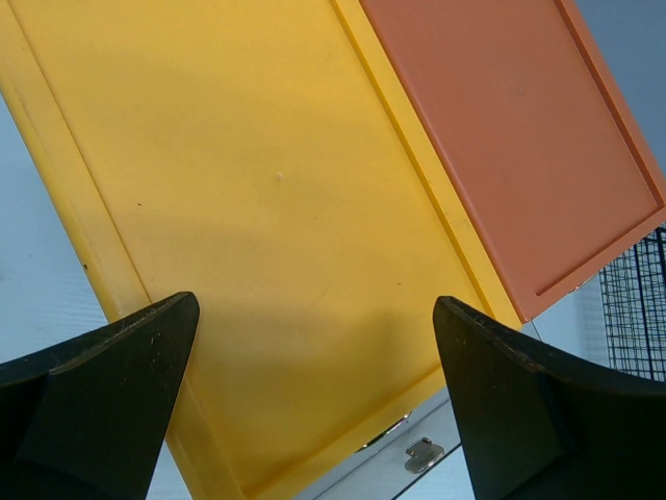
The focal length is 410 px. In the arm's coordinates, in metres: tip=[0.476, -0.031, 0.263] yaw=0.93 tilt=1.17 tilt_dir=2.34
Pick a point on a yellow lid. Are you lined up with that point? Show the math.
Yellow lid: at (260, 188)
Going straight down, the gripper lands at: (303, 307)
Gap right in the image ≈ -0.020 m
Gap up in the image ≈ 0.046 m
Image right, in the arm's axes = (cos(yaw), sin(yaw)) = (cos(0.93), sin(0.93)) = (0.598, 0.802)
Image up, in the arm's axes = (-sin(yaw), cos(yaw)) = (-0.802, 0.598)
Move = gap right · image right + gap up · image up = -0.020 · (0.598, 0.802) + 0.046 · (-0.802, 0.598) = (-0.049, 0.011) m
Target = tip + move = (0.476, -0.031) + (-0.049, 0.011) = (0.427, -0.020) m
Length of the move = √((-0.049)² + 0.011²) = 0.050 m
Lined up (within 0.02 m)? 0.050 ≥ 0.02, so no
